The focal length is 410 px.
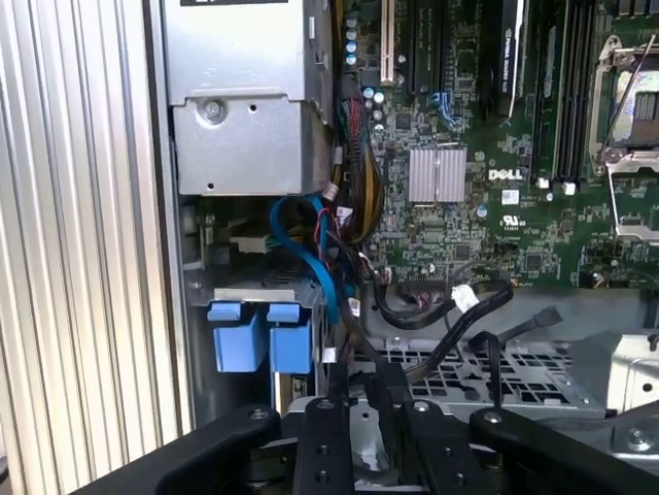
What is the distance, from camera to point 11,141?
38.1 cm

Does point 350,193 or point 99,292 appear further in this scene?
point 99,292

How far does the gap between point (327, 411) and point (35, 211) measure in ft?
1.340

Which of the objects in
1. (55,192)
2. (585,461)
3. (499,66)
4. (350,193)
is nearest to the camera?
(585,461)

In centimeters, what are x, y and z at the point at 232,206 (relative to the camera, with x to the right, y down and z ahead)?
(-6.0, -2.8, 24.7)

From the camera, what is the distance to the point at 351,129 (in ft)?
0.833

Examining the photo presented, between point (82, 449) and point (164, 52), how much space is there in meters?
0.436

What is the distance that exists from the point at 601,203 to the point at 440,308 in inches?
7.24

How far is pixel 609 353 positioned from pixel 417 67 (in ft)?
0.791

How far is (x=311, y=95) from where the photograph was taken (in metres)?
0.202

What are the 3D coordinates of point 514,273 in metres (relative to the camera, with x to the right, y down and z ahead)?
(0.153, 0.018, 0.337)

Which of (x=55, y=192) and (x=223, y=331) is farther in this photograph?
(x=55, y=192)

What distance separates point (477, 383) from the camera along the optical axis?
11.98 inches

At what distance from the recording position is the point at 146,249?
0.388 metres

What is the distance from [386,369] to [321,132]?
0.530ft

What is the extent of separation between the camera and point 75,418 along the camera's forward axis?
1.404 ft

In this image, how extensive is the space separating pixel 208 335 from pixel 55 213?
0.251 meters

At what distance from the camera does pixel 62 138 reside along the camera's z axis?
0.375 meters

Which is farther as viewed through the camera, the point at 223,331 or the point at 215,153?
the point at 223,331

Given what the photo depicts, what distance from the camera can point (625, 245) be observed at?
32.3 centimetres

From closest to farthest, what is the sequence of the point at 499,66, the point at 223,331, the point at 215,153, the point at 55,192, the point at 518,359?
the point at 215,153 → the point at 223,331 → the point at 499,66 → the point at 518,359 → the point at 55,192

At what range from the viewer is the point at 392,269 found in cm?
34.5

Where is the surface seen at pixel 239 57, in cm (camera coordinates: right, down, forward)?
(-4.2, -9.0, 18.6)
